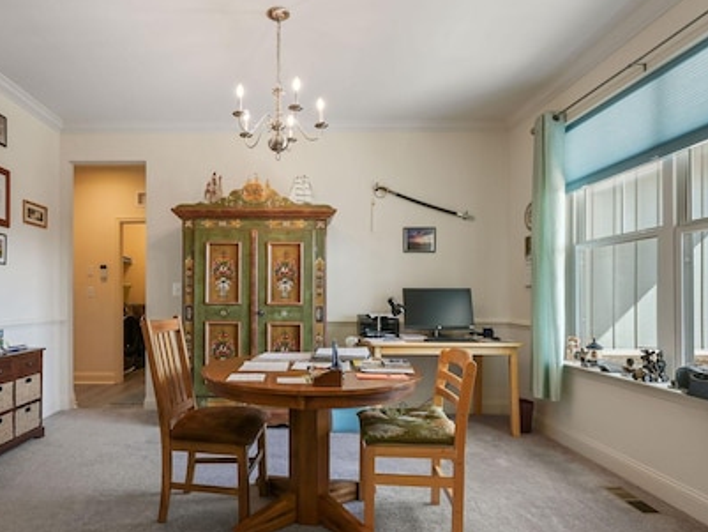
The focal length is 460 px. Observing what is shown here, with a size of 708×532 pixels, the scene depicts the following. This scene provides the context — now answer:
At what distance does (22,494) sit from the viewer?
90.5 inches

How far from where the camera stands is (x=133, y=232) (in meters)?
5.96

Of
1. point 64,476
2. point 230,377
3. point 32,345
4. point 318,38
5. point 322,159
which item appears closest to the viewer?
point 230,377

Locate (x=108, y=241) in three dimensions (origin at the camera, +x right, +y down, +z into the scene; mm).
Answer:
(-3070, -307, 5386)

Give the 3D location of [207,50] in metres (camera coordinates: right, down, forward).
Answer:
(-1.02, -1.47, 3.11)

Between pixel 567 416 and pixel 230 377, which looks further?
pixel 567 416

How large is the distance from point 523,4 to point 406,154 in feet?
6.41

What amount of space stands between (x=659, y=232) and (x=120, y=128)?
446 cm

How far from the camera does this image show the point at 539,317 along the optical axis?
378cm

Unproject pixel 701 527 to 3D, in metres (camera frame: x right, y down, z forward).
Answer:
(1.64, 1.27, 2.47)

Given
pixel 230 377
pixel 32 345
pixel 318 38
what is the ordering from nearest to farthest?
1. pixel 230 377
2. pixel 318 38
3. pixel 32 345

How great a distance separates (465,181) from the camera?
4804 mm

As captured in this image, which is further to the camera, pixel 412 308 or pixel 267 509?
pixel 412 308

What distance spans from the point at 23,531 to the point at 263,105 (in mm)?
3480

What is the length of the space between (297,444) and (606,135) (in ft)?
9.58

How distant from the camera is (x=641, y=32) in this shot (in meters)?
3.10

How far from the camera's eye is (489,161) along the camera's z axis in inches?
190

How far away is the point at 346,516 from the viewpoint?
2.06 metres

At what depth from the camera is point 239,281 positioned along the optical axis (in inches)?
157

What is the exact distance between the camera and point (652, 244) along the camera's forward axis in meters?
3.26

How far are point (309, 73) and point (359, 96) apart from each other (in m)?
0.62

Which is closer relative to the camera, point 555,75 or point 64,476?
point 64,476

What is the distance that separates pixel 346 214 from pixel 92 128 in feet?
8.77
